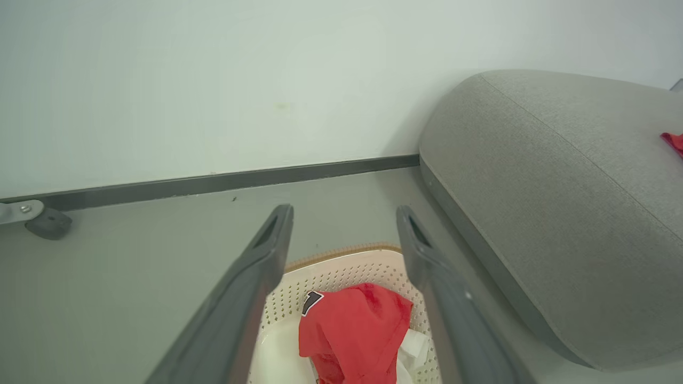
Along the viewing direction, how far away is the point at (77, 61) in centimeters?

32.4 cm

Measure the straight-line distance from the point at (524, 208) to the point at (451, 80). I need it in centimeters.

33.2 cm

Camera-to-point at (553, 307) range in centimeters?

39.7 cm

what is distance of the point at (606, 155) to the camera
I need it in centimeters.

35.1 cm

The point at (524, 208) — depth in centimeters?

42.0 cm

